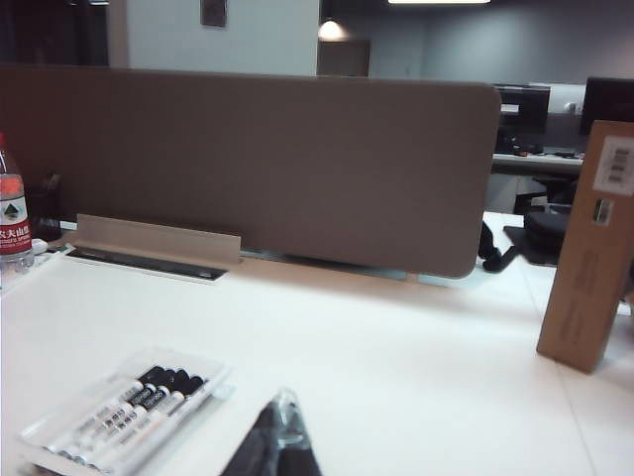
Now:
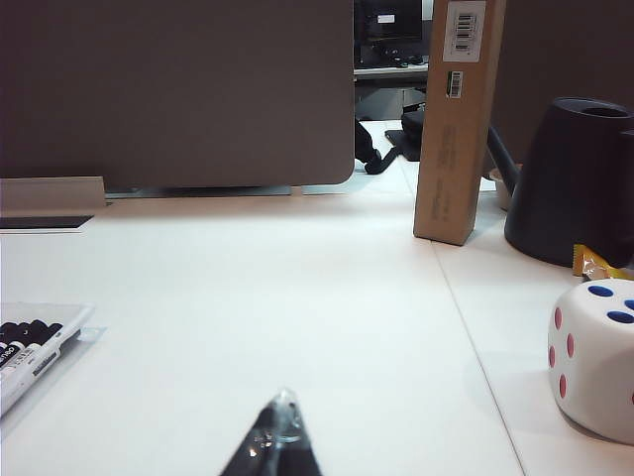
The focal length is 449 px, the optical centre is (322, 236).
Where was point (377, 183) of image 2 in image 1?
[496, 284]
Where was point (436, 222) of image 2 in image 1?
[564, 344]
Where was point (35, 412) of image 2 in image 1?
[174, 460]
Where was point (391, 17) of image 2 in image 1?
[515, 107]
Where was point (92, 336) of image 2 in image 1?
[223, 394]
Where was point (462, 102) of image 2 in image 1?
[608, 231]
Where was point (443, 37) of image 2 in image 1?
[596, 166]
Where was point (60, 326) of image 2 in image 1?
[202, 381]
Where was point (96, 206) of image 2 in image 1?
[231, 262]
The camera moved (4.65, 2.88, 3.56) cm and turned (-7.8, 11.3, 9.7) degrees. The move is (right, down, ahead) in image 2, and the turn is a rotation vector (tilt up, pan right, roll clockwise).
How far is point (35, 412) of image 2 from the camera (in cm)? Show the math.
Same point in image 1: (174, 460)
Lens distortion: small
Corrected for the turn = (174, 460) rotated by (7.8, -11.3, -9.7) degrees = (118, 431)
Parallax in x = 118 - 35 = 83 px
Pixels from centre = 118 - 322 = -204 px
Depth = (focal length · move right - pixels from centre · move ahead) / parallax = (449 · 4.65 - (-204) · 3.56) / 83 = (2087.85 - (-726.24)) / 83 = 2814.09 / 83 = 33.9 cm
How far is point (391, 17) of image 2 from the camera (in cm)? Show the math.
Same point in image 1: (515, 107)
Lens distortion: small
Corrected for the turn = (515, 107) rotated by (7.8, -11.3, -9.7) degrees = (396, 24)
Parallax in y = 24 - 17 = 7 px, too small to triangulate
Estimated depth ≈ 388.9 cm
